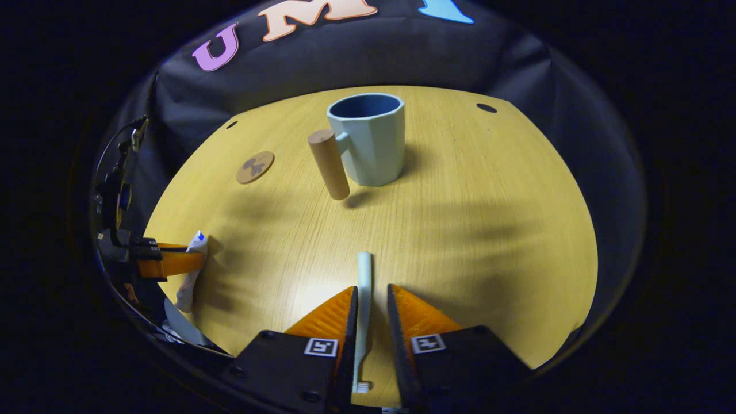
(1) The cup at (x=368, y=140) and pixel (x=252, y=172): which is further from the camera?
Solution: pixel (x=252, y=172)
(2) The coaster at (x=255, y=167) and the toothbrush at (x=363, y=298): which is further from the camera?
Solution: the coaster
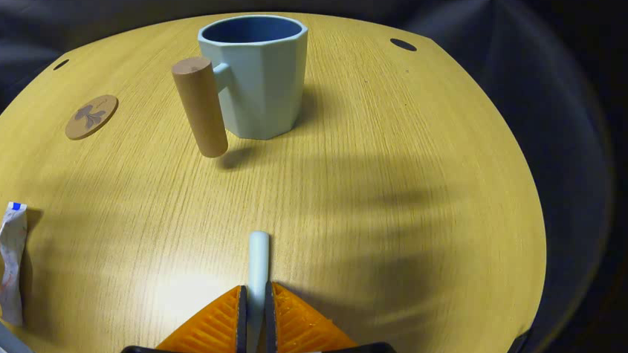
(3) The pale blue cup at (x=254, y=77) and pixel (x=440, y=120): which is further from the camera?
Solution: pixel (x=440, y=120)
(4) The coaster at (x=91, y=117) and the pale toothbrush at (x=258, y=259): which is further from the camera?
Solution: the coaster
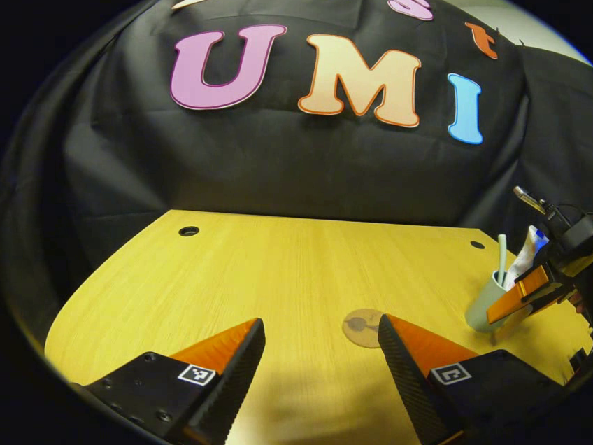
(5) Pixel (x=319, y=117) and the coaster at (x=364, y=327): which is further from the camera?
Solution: pixel (x=319, y=117)
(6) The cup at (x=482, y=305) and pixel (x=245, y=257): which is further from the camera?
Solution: pixel (x=245, y=257)
